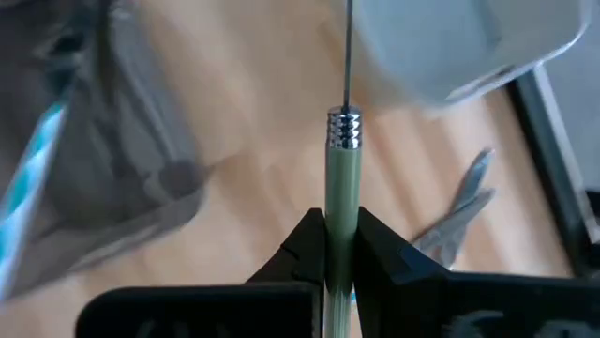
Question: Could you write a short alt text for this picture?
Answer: Black gripper fingers hold a slim green-handled tool over a blurry wooden surface with containers around it.

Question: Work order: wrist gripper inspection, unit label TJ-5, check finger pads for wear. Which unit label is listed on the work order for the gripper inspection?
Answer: TJ-5

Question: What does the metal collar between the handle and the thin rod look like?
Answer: It is shiny and silver, with ridged rings around it.

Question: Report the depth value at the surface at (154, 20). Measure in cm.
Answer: 23.6

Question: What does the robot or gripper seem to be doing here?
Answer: Holding or moving a thin-handled tool

